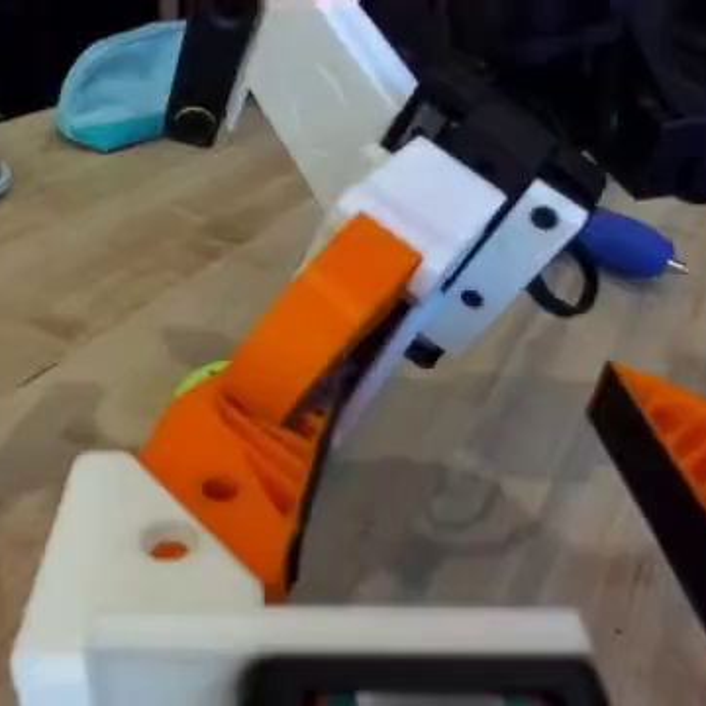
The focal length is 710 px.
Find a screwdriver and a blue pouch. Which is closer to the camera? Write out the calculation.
Screwdriver: pixel (632, 252), depth ≈ 58.9 cm
Blue pouch: pixel (118, 81), depth ≈ 68.0 cm
Comparison: 58.9 < 68.0
Closer to the camera: screwdriver
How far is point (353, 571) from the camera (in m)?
0.342
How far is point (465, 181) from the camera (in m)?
0.204
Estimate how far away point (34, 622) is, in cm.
9.9
